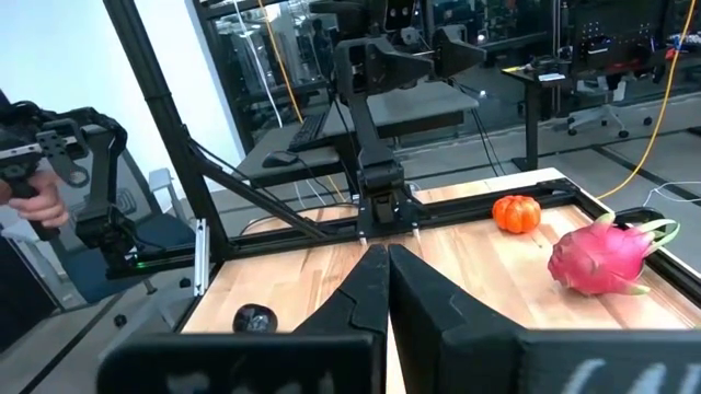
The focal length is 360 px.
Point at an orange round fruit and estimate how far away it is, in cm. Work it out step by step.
Location: (517, 213)
Endpoints: (516, 195), (516, 233)
Span in the image = 233 - 195 = 38 px
True span ≈ 6.9 cm
Distance = focal length * true span / span in the image = 360 * 6.9 / 38 = 65.4 cm
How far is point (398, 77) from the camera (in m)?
0.41
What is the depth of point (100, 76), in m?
2.44
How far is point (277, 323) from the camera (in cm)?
52.7
